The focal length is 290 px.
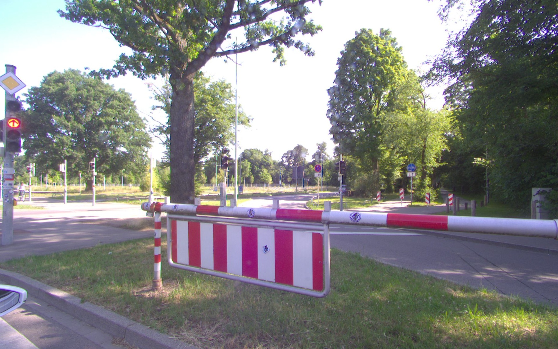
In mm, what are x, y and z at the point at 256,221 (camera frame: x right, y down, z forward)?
(-1000, 1759, 12602)

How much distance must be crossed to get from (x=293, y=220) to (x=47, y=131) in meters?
45.8

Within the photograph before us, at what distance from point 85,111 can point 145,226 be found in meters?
43.4

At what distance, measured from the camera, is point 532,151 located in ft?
42.8

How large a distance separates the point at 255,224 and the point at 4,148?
24.8ft

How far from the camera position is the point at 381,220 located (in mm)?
14109

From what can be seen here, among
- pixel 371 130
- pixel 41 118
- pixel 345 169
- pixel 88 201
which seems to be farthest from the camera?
pixel 41 118

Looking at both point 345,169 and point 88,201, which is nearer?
point 345,169

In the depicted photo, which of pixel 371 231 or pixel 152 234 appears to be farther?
pixel 371 231

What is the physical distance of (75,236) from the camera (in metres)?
7.98

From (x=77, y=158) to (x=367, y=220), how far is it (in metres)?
46.8

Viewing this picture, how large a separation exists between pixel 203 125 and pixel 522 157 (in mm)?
25459

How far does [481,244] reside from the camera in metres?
8.49

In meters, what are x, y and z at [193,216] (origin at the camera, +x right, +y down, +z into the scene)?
(-3.14, 1.31, 10.47)

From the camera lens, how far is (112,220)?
1150cm

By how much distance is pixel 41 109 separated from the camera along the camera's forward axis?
46.5 metres

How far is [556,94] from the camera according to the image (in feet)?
34.1

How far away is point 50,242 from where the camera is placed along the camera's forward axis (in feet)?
23.1

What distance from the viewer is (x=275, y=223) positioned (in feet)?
38.7

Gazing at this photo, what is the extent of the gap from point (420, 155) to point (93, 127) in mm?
46346

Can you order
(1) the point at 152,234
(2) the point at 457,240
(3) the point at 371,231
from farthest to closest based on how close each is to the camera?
1. (3) the point at 371,231
2. (2) the point at 457,240
3. (1) the point at 152,234

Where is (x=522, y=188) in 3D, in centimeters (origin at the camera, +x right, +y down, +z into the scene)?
(1116, 40, 1308)

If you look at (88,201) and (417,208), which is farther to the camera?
(88,201)
